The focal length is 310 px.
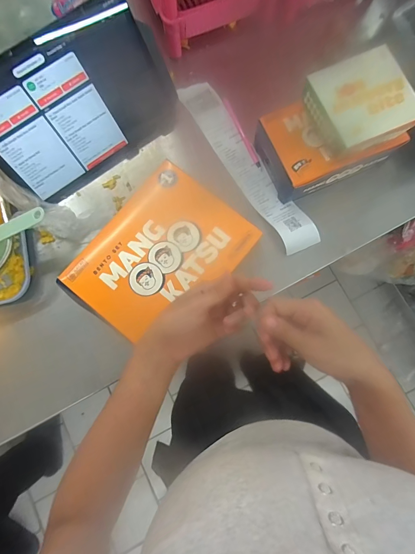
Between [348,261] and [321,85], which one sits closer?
[321,85]

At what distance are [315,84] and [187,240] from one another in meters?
0.250

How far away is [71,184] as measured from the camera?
1.515 feet

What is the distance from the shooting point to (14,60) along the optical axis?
0.365 metres

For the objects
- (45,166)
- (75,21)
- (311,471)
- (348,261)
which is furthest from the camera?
(348,261)

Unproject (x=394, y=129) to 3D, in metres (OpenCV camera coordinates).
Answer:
(0.228, -0.179, 0.380)

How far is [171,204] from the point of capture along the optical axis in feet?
1.389

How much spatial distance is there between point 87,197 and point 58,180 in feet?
0.146

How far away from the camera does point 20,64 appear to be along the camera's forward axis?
14.54 inches

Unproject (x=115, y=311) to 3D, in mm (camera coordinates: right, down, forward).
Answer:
(-115, 43, 394)

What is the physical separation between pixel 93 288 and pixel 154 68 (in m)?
0.316

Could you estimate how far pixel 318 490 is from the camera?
8.32 inches

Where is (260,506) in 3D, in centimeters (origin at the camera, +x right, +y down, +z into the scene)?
(3.4, 14.8, 20.1)

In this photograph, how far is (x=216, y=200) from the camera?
16.56 inches

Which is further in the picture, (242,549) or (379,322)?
(379,322)

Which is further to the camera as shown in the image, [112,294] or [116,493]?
[112,294]

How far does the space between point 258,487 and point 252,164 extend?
41.3 centimetres

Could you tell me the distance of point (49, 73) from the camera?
15.19 inches

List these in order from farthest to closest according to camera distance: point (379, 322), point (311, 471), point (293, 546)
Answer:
1. point (379, 322)
2. point (311, 471)
3. point (293, 546)

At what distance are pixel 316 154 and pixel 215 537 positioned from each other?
1.389ft

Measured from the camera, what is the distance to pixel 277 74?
572 mm

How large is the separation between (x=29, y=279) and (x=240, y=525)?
0.390 meters

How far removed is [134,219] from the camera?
1.386 feet
